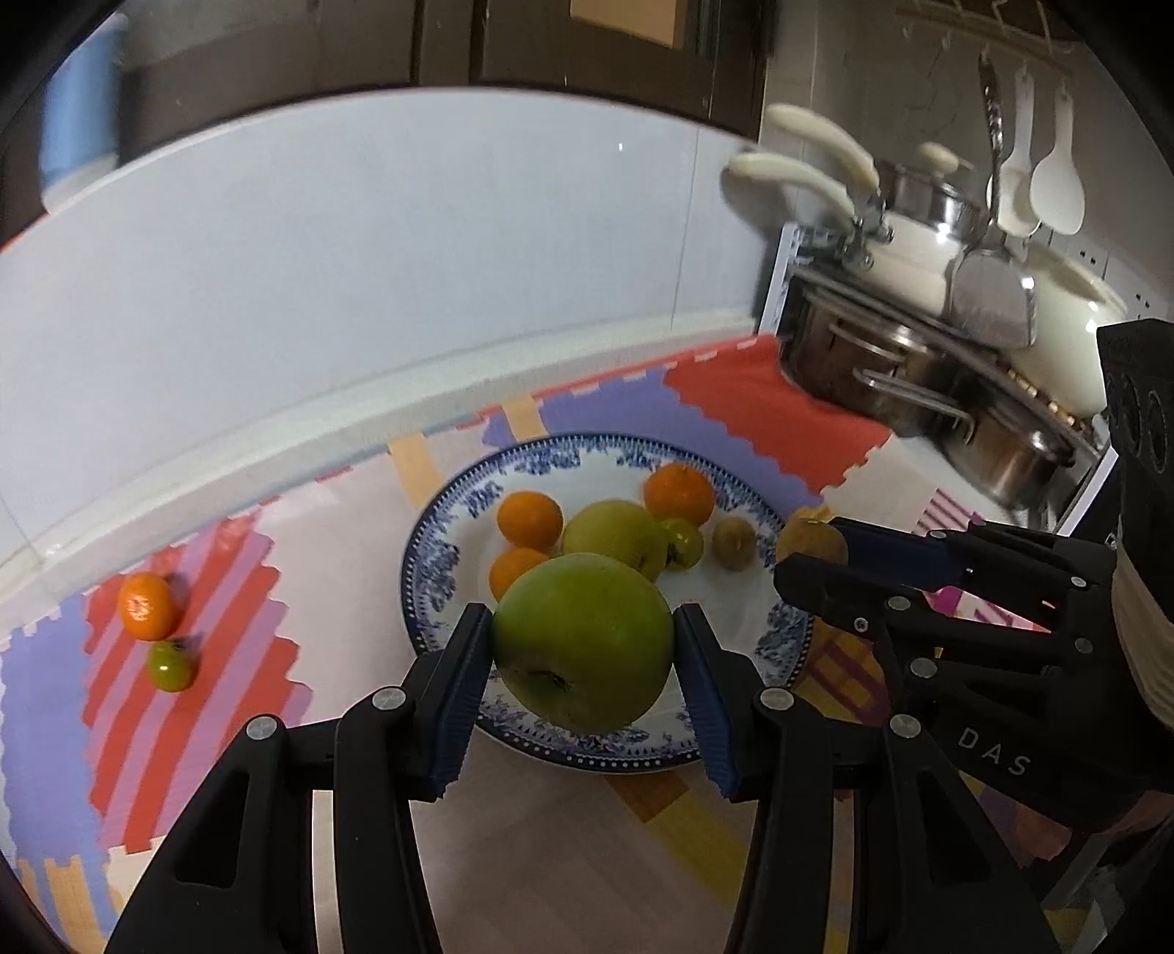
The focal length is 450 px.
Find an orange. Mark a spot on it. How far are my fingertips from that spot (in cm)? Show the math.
Where the fingertips would meet: at (581, 616), depth ≈ 13.1 cm
Orange: at (679, 488), depth ≈ 24.8 cm
Forward = object depth − fingertip depth = 24.8 − 13.1 = 11.7 cm
Right of the fingertips ≈ 5.4 cm
Down from the fingertips ≈ -4.1 cm
Total distance = √(forward² + right² + down²) = √(11.7² + 5.4² + (-4.1)²) = 13.5 cm
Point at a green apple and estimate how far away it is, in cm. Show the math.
Position in the image: (687, 544)
Edge pixels: (680, 518), (687, 569)
Size in the image = √((687 − 680)² + (569 − 518)²) = 51 px
Real size ≈ 2.7 cm
Depth = focal length × real size ÷ size in the image = 450 × 2.7 ÷ 51 = 23.8 cm
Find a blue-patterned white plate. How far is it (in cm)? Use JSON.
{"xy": [454, 541], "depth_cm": 23.7}
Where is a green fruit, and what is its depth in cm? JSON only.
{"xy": [580, 627], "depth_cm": 9.5}
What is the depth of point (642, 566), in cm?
20.5
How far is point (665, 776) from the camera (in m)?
0.161
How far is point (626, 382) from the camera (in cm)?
37.2
